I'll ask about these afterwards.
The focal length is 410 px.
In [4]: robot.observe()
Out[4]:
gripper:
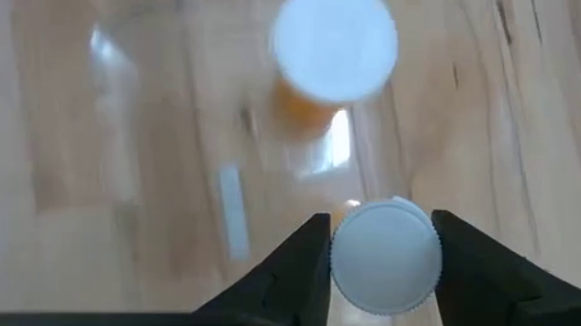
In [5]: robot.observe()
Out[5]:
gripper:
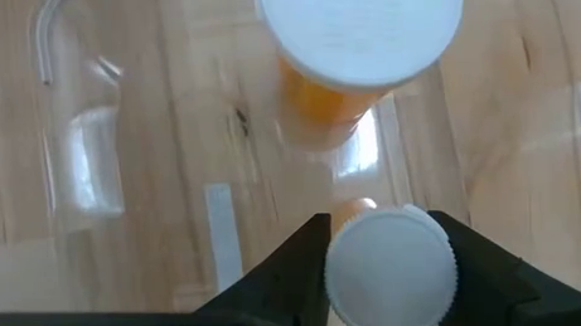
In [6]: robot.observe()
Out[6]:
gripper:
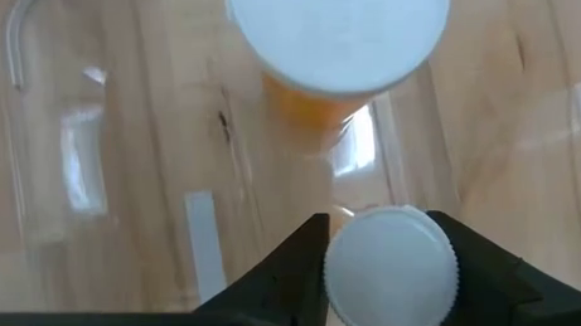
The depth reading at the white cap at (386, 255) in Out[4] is 92 millimeters.
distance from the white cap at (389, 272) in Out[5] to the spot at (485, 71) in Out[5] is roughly 120 millimeters
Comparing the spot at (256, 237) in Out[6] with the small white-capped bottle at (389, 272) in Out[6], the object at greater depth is the spot at (256, 237) in Out[6].
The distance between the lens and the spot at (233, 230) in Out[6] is 149 millimeters.
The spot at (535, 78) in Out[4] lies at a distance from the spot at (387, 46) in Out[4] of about 146 millimeters.
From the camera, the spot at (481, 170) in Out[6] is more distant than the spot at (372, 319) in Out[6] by 74 millimeters.
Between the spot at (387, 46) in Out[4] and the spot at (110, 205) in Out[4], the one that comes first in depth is the spot at (387, 46) in Out[4].
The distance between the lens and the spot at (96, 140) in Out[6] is 150 millimeters.
